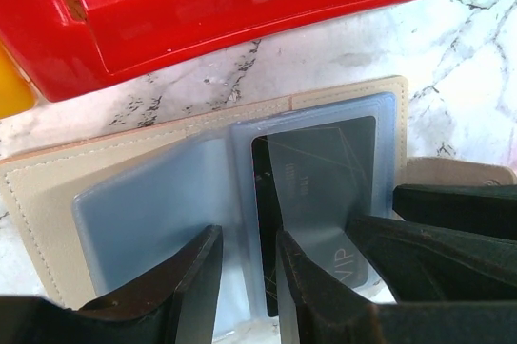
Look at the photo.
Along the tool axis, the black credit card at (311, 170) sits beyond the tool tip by twenty-two millimetres.
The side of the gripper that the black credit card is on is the right.
